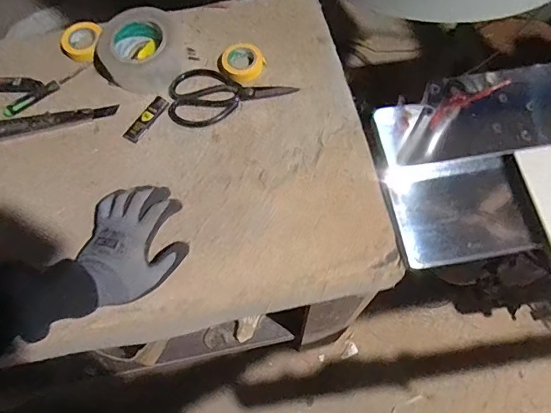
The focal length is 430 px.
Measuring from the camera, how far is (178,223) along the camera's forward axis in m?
0.583

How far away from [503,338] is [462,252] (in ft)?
3.399

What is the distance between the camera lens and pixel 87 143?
63.8 centimetres

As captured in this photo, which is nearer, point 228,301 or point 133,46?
point 228,301

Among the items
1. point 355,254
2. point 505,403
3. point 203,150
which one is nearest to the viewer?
point 355,254

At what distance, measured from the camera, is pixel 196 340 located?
109.9cm

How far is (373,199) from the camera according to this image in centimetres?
58.7

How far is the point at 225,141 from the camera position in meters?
0.632

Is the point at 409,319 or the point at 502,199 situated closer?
the point at 502,199

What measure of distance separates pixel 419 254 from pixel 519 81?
0.561 m

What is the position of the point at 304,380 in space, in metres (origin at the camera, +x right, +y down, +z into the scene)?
(0.096, 0.575, 1.383)

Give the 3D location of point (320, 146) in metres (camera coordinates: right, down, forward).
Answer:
(0.064, -0.086, 0.621)

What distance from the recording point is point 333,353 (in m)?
1.400

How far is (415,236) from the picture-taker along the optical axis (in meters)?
0.575

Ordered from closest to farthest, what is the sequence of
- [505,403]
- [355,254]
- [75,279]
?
[75,279] < [355,254] < [505,403]

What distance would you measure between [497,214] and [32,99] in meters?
0.698

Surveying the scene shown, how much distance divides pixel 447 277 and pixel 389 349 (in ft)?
1.015

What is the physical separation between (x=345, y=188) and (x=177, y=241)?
239mm

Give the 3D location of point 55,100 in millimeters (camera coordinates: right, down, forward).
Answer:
(-335, -161, 669)

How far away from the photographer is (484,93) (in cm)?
93.8

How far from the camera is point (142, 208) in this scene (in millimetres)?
546

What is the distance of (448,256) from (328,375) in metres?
0.962

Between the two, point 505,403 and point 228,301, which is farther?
point 505,403
